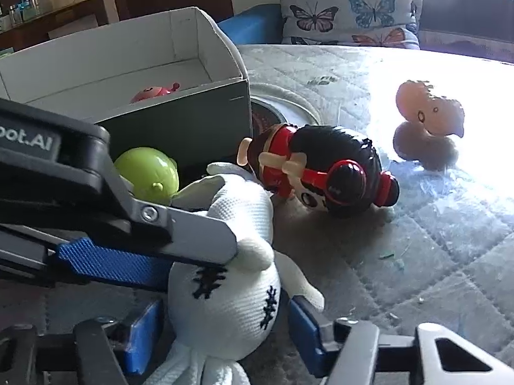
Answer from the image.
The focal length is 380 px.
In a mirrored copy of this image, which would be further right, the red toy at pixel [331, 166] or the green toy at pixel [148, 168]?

The green toy.

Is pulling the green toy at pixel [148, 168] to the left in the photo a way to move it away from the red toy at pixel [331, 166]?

Yes.

